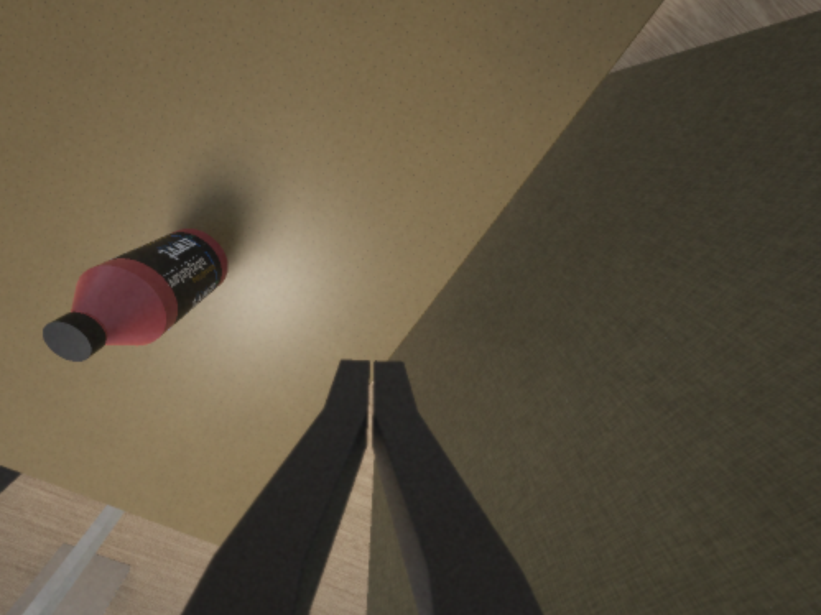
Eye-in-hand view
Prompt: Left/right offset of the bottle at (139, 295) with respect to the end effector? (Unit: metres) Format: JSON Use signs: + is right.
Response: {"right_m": -0.168}

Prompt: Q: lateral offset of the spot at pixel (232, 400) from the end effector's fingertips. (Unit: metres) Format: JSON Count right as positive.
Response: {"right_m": -0.184}

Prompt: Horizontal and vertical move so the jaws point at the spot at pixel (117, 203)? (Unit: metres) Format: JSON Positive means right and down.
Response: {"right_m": -0.255, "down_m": -0.005}

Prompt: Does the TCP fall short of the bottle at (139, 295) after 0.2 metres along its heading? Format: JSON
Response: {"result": false}

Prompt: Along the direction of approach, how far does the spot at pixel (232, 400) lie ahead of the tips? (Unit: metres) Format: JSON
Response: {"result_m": 0.257}

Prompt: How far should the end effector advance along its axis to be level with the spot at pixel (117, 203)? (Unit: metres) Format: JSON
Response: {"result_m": 0.259}

